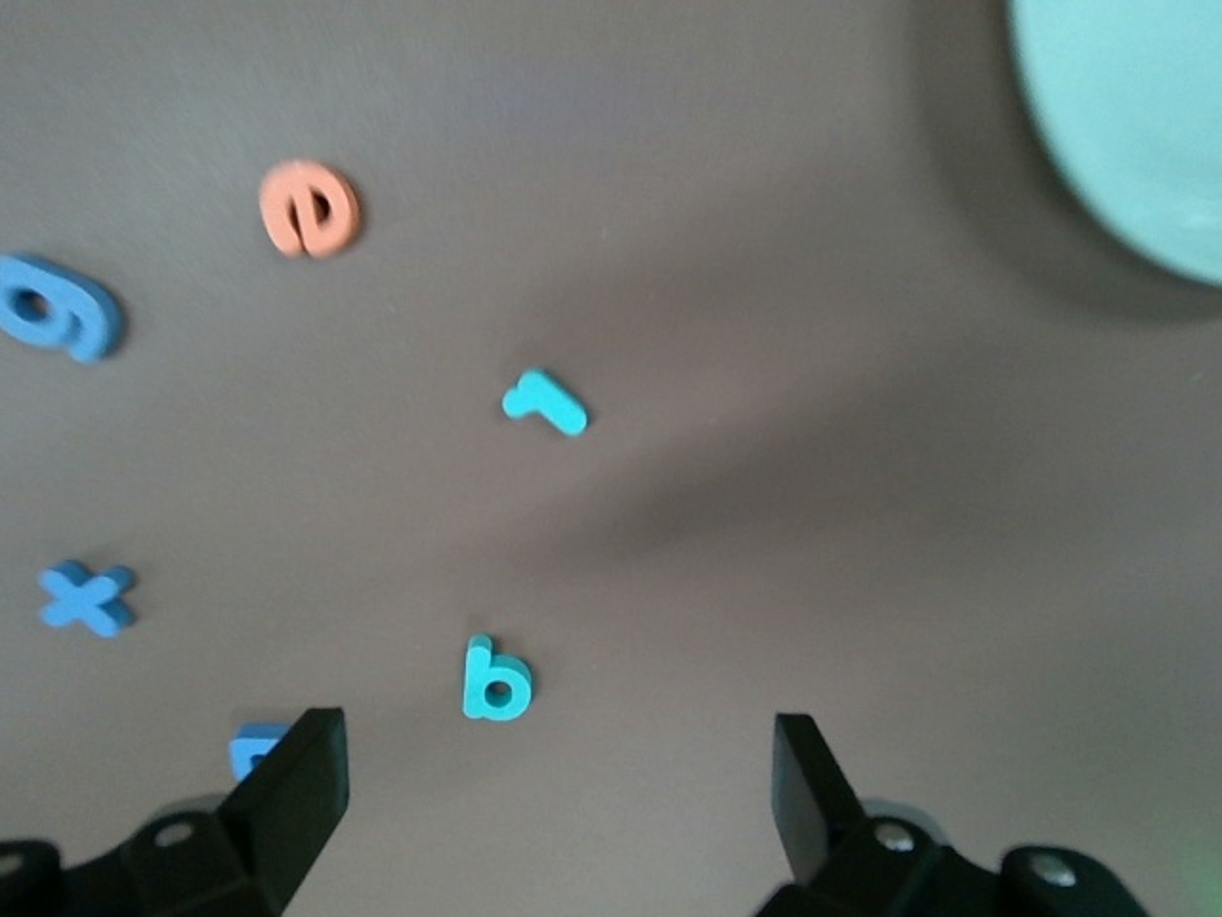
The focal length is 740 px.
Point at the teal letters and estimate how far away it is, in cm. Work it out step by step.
Location: (548, 404)
Endpoints: (509, 388), (589, 413)
Apparent span = √((589 − 509)² + (413 − 388)²) = 84 px
True span ≈ 2.6 cm
Distance = focal length × true span ÷ apparent span = 740 × 2.6 ÷ 84 = 22.9 cm
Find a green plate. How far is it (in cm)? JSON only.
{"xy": [1125, 115], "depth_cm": 21.3}
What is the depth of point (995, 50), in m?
0.211
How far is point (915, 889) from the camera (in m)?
0.095
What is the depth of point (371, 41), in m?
0.205
